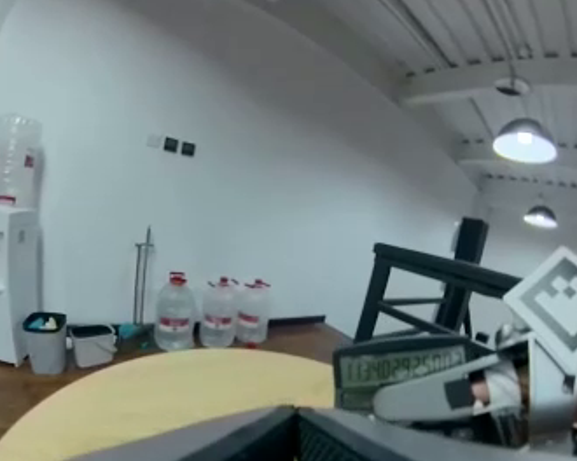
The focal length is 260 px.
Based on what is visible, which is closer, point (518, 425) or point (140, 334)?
point (518, 425)

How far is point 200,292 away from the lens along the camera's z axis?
184.5 centimetres

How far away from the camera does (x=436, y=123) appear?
338.1 cm

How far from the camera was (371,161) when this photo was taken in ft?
8.97

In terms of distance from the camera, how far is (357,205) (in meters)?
2.69

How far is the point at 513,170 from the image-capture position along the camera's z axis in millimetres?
4074

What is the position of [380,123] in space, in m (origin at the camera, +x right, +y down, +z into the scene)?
(0.965, -1.172, 2.738)

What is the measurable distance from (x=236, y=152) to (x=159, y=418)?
185.0cm

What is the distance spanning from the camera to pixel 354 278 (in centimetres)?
283.7

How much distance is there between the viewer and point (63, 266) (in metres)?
1.30

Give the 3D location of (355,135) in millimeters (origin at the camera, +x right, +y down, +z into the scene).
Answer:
(649, -945, 2553)

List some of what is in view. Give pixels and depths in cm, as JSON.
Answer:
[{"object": "table", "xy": [114, 404], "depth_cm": 24.1}, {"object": "calculator", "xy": [401, 362], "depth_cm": 16.4}]

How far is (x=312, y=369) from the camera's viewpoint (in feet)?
1.41

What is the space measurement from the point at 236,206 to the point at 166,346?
43.55 inches

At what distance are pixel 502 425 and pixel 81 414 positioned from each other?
1.298 feet

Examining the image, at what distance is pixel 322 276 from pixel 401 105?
215.8 cm

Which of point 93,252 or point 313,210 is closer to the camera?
point 93,252

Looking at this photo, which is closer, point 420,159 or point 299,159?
point 299,159
